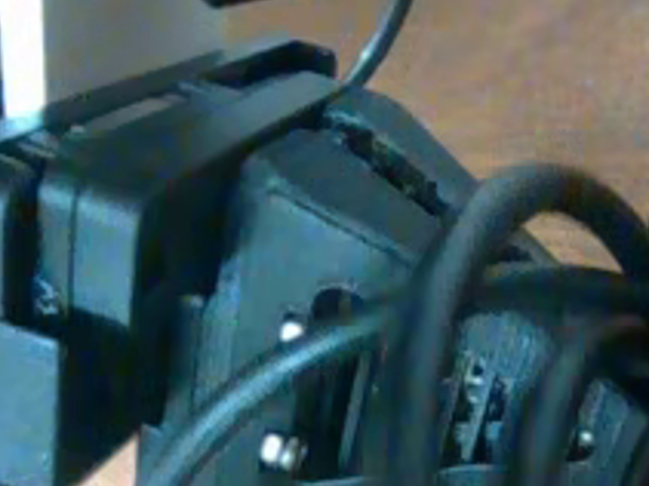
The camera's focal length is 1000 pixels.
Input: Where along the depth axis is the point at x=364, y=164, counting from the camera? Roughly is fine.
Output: 156 mm.
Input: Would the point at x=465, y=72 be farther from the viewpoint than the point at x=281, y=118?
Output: Yes.
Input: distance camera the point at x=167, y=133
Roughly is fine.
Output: 143 mm.
